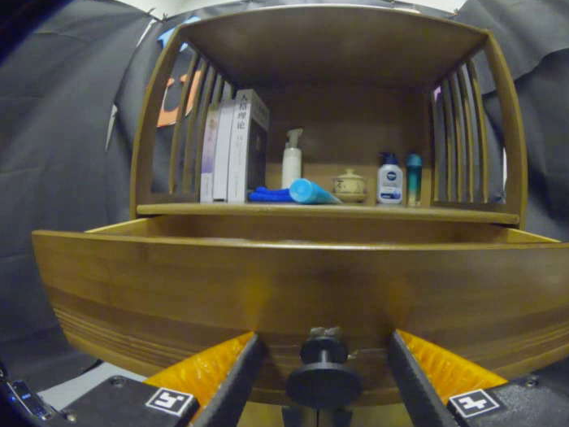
**Question:** Find which of the point at (232, 54) and the point at (164, 360) lies farther from the camera.
**Answer:** the point at (232, 54)

**Question:** Is the brown wooden drawer at (324, 294) less than 0.067m away from where the picture was taken? (yes/no)
Not visible? Then just say null.
**Answer:** no

**Question:** Distance from the point at (367, 117) to the round black drawer knob at (324, 372)? Not visible? Then just say null.
**Answer:** around 0.655m

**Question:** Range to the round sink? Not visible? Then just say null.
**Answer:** null

